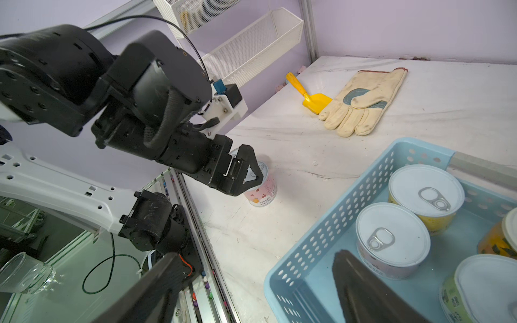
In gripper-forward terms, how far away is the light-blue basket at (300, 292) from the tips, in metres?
0.10

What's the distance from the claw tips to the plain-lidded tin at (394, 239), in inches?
8

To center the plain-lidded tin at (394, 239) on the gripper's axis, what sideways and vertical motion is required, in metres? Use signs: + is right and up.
0.17, -0.09

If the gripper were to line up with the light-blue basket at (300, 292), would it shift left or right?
right

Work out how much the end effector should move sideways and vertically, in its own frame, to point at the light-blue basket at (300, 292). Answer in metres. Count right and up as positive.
0.07, -0.20

